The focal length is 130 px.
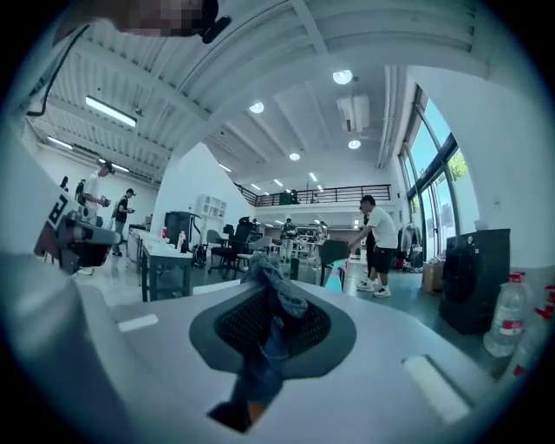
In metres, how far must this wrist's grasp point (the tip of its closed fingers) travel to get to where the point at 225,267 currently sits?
2.488

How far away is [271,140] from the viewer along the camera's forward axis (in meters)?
6.805

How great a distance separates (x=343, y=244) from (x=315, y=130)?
6023 mm

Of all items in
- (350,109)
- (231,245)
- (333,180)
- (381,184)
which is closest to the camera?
(231,245)

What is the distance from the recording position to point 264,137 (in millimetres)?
6686

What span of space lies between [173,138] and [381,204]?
7.527 meters

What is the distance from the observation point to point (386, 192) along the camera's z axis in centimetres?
490.8

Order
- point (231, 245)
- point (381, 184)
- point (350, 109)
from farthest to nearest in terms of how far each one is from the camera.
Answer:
point (381, 184) → point (350, 109) → point (231, 245)

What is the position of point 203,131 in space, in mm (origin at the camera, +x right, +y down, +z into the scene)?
(-1336, -1525, 1906)

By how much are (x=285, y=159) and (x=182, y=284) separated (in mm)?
8273

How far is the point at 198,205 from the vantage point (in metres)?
3.741

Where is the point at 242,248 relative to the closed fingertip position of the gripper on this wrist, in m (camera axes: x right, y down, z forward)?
(-0.614, 0.499, 2.083)

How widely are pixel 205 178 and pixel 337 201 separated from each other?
19.023ft

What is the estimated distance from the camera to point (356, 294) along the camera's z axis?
1702 mm

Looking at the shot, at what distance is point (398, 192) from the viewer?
406.9 centimetres

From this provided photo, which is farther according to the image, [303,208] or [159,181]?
[303,208]

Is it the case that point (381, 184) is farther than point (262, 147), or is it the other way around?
point (262, 147)

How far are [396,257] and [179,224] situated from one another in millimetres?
6433

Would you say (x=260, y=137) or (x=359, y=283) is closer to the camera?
(x=359, y=283)

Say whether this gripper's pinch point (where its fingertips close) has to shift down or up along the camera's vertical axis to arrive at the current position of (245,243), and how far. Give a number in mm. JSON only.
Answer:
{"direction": "down", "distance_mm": 413}

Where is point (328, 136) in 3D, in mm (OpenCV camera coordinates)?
(2472, -3959, 5650)

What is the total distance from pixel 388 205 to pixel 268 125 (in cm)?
679.0

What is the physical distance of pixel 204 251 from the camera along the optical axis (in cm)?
247.4

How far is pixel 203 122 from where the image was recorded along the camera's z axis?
5.796 ft

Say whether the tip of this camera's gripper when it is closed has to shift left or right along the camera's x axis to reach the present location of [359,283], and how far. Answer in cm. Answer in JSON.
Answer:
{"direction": "right", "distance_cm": 165.4}

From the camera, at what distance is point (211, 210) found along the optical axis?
411.0 cm

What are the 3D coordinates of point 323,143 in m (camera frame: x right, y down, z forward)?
(2.445, -3.917, 6.269)
